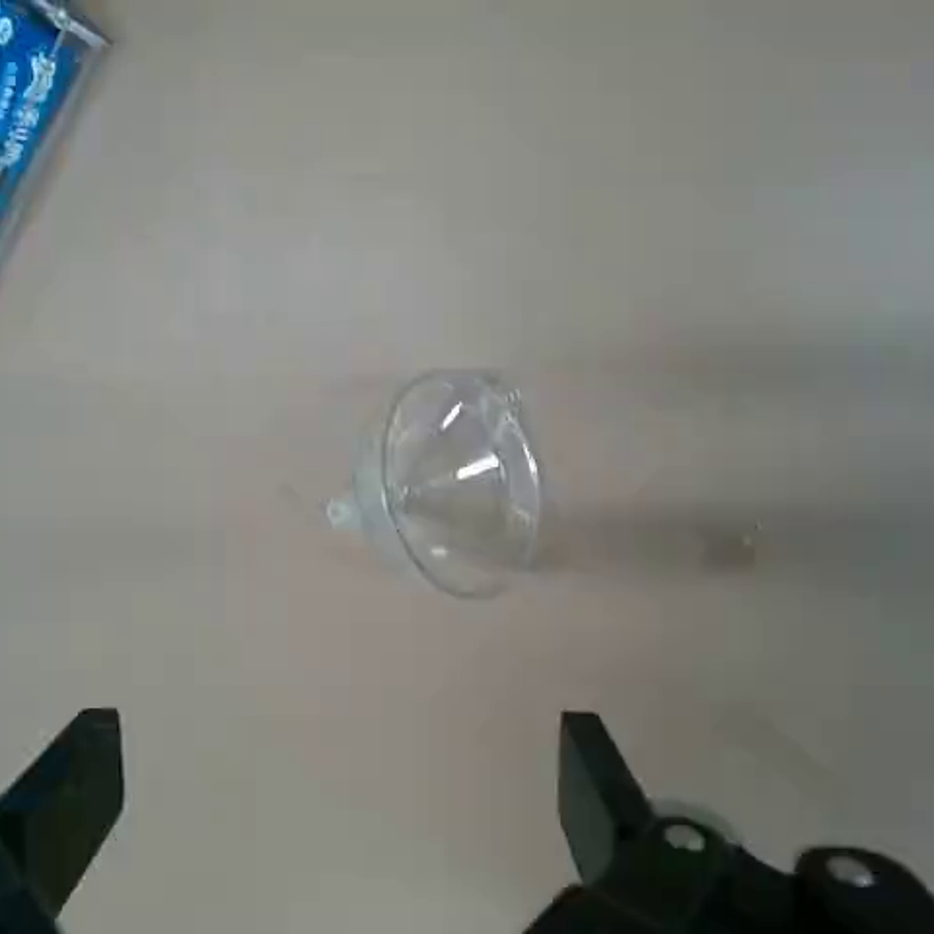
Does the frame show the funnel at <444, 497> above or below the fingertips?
above
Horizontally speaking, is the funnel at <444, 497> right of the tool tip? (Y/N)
Y
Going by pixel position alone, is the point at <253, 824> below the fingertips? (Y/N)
Y
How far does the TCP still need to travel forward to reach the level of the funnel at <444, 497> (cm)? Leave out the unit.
27
